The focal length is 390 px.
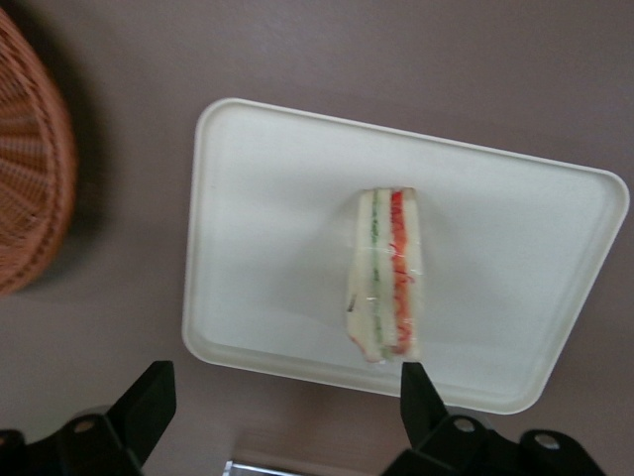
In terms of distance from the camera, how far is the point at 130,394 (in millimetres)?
121

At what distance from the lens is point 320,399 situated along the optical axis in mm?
428

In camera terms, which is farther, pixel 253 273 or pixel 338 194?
pixel 253 273

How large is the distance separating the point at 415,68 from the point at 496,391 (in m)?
0.334

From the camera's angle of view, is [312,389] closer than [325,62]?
No

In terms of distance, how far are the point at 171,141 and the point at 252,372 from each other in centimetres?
25.2

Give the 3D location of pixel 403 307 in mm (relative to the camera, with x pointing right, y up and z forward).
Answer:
(64, -49, 291)

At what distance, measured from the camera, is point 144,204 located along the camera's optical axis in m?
0.359

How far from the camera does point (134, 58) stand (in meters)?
0.316

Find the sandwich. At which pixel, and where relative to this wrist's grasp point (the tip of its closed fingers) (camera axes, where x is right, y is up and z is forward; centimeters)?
[384, 275], offset (6.3, 2.7, 13.7)

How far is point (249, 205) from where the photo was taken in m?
0.354

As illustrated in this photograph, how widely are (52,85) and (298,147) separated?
0.188m

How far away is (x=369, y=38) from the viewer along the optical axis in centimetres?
30.3

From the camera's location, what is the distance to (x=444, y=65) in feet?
1.005

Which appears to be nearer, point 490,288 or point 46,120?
point 46,120

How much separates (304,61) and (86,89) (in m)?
0.187

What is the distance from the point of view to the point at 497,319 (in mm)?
379

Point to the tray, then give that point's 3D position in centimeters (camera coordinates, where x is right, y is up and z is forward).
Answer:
(249,198), at (-6.4, 4.0, 35.1)

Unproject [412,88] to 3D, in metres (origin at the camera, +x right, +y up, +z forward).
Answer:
(0.076, 0.126, 0.313)
